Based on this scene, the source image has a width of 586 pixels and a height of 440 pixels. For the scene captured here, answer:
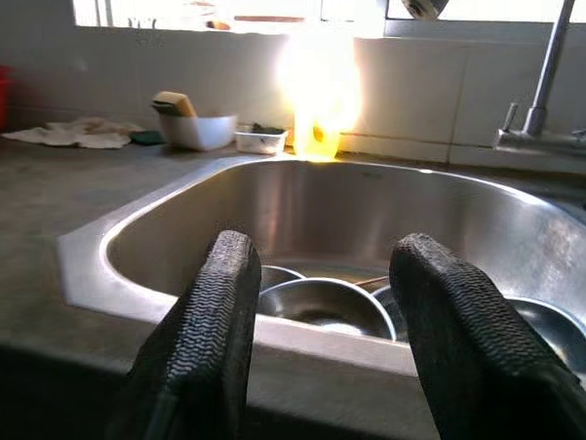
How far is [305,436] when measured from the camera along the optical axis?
161 millimetres

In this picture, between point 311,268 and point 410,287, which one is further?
point 311,268

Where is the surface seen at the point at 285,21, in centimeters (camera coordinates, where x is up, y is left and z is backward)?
(38.2, 1.4, -75.8)

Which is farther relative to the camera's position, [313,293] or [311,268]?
[311,268]

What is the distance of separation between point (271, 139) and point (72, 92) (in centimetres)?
48.1

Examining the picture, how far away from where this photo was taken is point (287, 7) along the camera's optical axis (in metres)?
0.755

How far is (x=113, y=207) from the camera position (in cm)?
39.3

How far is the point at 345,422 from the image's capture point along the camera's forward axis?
16.3 cm

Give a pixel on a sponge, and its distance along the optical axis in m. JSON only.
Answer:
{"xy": [178, 103], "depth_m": 0.622}

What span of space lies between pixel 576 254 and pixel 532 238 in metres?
0.085

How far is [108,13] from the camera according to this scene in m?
0.847

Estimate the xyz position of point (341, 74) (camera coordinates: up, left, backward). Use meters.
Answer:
(0.249, -0.084, -0.676)

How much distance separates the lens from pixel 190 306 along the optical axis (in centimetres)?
6.7

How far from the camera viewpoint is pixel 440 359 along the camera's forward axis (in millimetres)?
75

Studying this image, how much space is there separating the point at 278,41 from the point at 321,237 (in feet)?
1.151

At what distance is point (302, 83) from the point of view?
68.9 cm

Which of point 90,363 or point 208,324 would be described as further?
point 90,363

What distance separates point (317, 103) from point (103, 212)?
39.1 cm

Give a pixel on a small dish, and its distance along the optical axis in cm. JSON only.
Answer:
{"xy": [263, 138], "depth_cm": 65.7}
